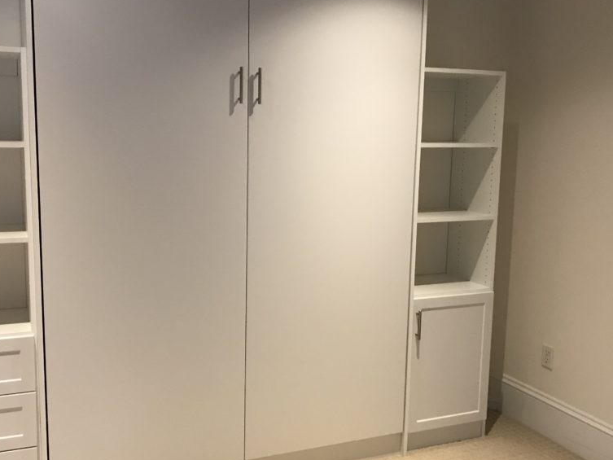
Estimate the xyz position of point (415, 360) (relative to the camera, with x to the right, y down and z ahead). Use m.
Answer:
(0.49, 0.59, 3.00)

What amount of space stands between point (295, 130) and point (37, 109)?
0.97m

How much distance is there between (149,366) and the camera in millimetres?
2472

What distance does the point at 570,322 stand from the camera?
317 centimetres

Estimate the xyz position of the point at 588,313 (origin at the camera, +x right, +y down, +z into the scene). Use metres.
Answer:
(1.30, 0.39, 3.07)

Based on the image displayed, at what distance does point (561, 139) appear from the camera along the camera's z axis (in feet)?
10.4

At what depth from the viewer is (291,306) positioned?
2.70 meters

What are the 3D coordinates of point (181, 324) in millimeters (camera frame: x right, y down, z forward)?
(-482, 365, 2505)

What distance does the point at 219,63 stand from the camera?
2446 millimetres

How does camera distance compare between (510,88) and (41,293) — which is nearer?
(41,293)

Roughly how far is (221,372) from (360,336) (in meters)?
0.64

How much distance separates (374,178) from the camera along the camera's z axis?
9.15 ft

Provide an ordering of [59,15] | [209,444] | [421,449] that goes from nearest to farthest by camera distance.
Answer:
[59,15], [209,444], [421,449]

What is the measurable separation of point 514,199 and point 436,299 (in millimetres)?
826

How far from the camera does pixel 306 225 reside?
105 inches

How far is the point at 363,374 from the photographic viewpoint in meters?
2.90

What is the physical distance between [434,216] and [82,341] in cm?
162

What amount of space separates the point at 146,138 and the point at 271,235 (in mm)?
627

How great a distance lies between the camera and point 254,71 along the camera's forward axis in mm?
2506

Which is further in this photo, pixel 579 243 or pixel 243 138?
pixel 579 243

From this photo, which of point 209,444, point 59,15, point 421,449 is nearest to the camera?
point 59,15

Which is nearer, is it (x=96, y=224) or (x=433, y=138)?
(x=96, y=224)

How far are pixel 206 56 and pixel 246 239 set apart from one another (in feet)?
2.35
